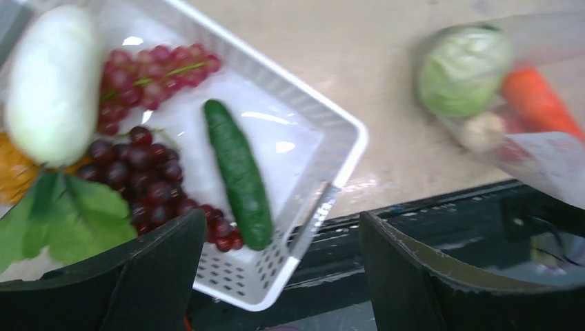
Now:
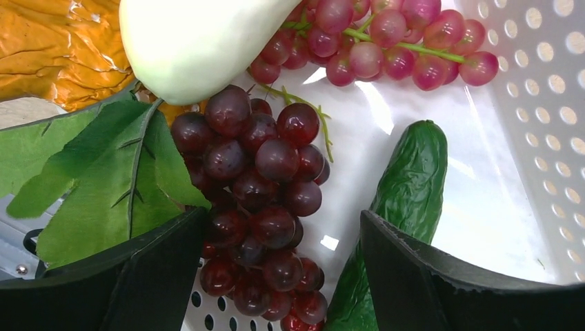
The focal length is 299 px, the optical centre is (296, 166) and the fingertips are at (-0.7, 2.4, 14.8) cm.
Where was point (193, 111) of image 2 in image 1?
[85, 164]
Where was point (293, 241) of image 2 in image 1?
[181, 194]
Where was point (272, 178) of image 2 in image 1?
[146, 168]
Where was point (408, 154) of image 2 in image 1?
[209, 120]
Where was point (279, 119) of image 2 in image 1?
[130, 141]
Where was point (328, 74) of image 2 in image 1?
[145, 108]
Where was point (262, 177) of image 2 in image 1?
[141, 170]
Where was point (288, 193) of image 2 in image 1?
[162, 172]
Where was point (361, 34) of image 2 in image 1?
[144, 80]
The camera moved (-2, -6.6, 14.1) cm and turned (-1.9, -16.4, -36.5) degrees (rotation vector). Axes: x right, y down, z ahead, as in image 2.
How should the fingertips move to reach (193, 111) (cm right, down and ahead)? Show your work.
In image 1: (85, 164)
Lens distortion: too large to triangulate
Estimated depth ~ 13.8 cm
Right of the camera = (x - centre x) * depth / focal length = (193 - 296) * 13.8 / 299 = -4.8 cm
Down from the camera = (y - centre y) * depth / focal length = (111 - 166) * 13.8 / 299 = -2.5 cm
Offset = (right, down, depth) - fingertips = (-4.8, -2.5, 13.8) - (-0.7, 2.4, 14.8) = (-4.1, -4.9, -1.0) cm
Between the fingers? no
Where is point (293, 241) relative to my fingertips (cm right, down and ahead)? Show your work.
In image 1: (181, 194)
Lens distortion: small
Corrected for the turn = (181, 194) rotated by (1.9, 16.4, 36.5) degrees = (275, 139)
Shift in y = 139 - 241 = -102 px
Pixels from centre = 139 - 166 = -27 px
Depth = (focal length * move down - pixels from centre * move ahead) / shift = (299 * (-6.6) - (-27) * 14.1) / (-102) = (-1973.4 - (-380.7)) / (-102) = -1592.7 / (-102) = 15.6 cm
Right of the camera = (x - centre x) * depth / focal length = (293 - 296) * 15.6 / 299 = -0.2 cm
Down from the camera = (y - centre y) * depth / focal length = (241 - 166) * 15.6 / 299 = 3.9 cm
Offset = (right, down, depth) - fingertips = (-0.2, 3.9, 15.6) - (-0.7, 2.4, 14.8) = (0.5, 1.5, 0.8) cm
Between the fingers? maybe
